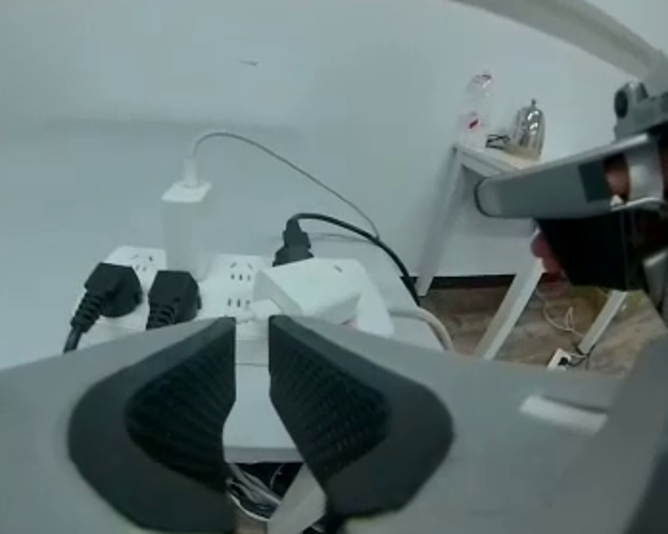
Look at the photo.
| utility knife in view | N. |
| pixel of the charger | 185,225 |
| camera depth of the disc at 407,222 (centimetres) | Not in view. |
